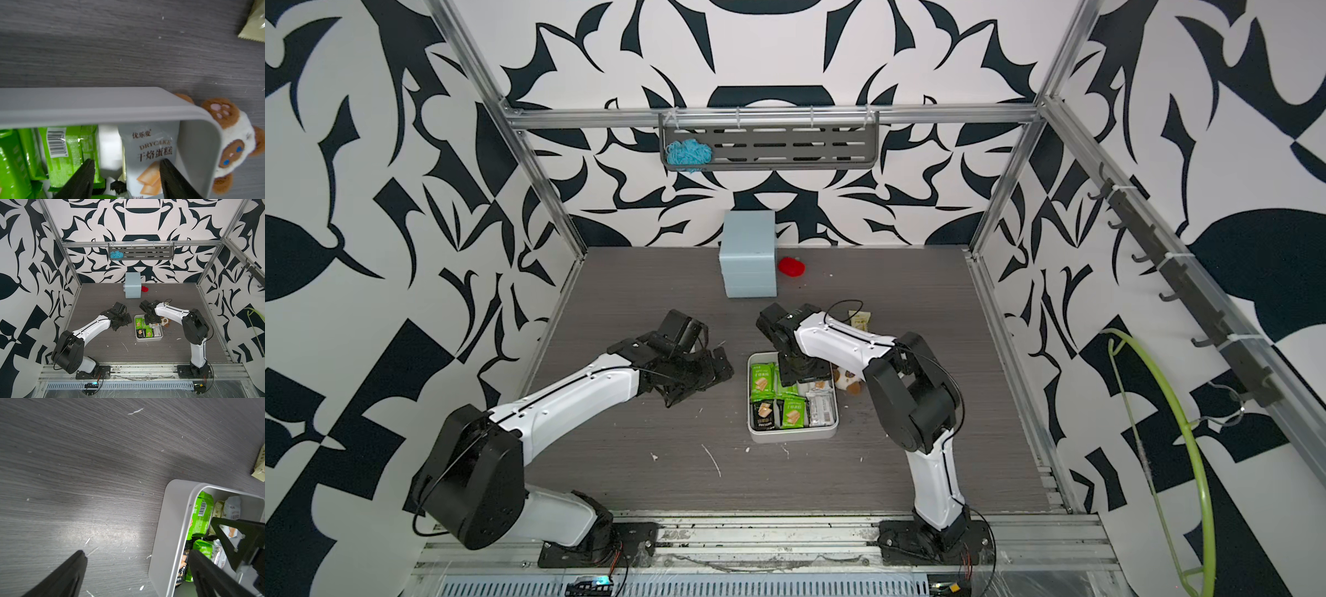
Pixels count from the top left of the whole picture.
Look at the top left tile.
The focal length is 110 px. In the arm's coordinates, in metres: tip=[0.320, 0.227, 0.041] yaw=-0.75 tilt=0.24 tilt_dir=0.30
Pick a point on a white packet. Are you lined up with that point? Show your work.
White packet: at (149, 152)
Where the gripper would land: (131, 163)
Gap right in the picture: about 0.014 m
Gap up in the picture: about 0.014 m
Picture right, in the arm's axes = (cos(yaw), sin(yaw)) = (cos(-0.75), sin(-0.75)) = (0.732, -0.682)
Picture up, in the arm's axes = (-sin(yaw), cos(yaw)) = (0.682, 0.732)
Move = gap right * picture right + gap up * picture up = 0.014 * (0.732, -0.682) + 0.014 * (0.682, 0.732) = (0.020, 0.001) m
New position = tip + move = (0.320, 0.227) + (0.020, 0.001) = (0.340, 0.228) m
Length of the move = sqrt(0.020^2 + 0.001^2) = 0.02002 m
Lined up (within 0.02 m)? 0.02002 >= 0.02, so no
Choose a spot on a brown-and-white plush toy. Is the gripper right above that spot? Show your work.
Brown-and-white plush toy: at (234, 137)
Where the gripper would land: (131, 163)
Gap right in the picture: about 0.089 m
Gap up in the picture: about 0.020 m
Picture right, in the arm's axes = (cos(yaw), sin(yaw)) = (cos(-0.75), sin(-0.75)) = (0.732, -0.682)
Picture up, in the arm's axes = (-sin(yaw), cos(yaw)) = (0.682, 0.732)
Move = gap right * picture right + gap up * picture up = 0.089 * (0.732, -0.682) + 0.020 * (0.682, 0.732) = (0.079, -0.046) m
New position = tip + move = (0.320, 0.227) + (0.079, -0.046) = (0.399, 0.181) m
Length of the move = sqrt(0.079^2 + (-0.046)^2) = 0.091 m
Lined up (within 0.02 m)? 0.091 >= 0.02, so no
